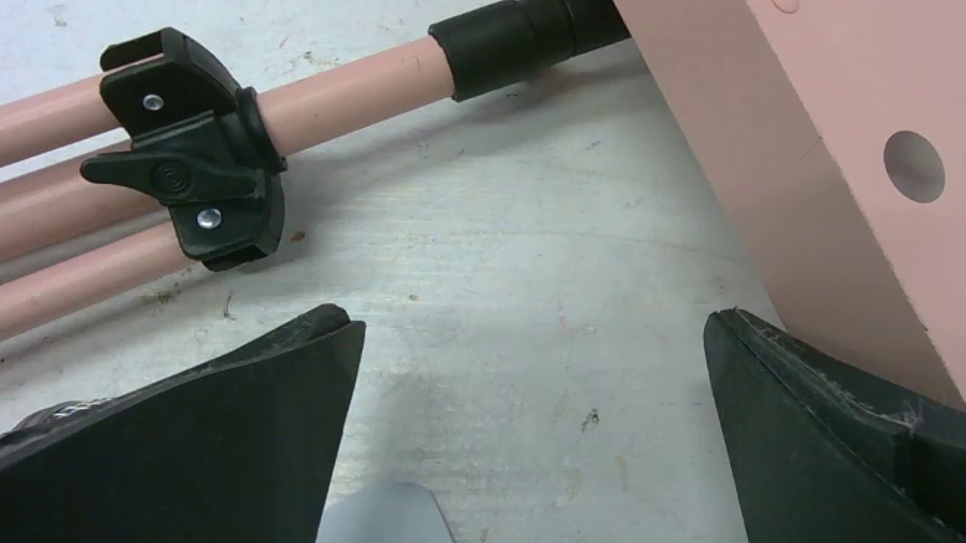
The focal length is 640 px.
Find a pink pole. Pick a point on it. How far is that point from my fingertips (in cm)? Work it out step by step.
Where the fingertips would meet: pixel (530, 320), depth: about 14.9 cm
Pink pole: pixel (46, 121), depth: about 15.3 cm
Ahead = object depth - fingertip depth = 15.3 - 14.9 = 0.4 cm
Right of the fingertips: about -11.7 cm
Down from the fingertips: about -4.7 cm
Straight-line distance = sqrt(ahead^2 + right^2 + down^2) = sqrt(0.4^2 + (-11.7)^2 + (-4.7)^2) = 12.6 cm
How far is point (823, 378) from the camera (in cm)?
9.8
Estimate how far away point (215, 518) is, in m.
0.086
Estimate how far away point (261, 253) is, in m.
0.177
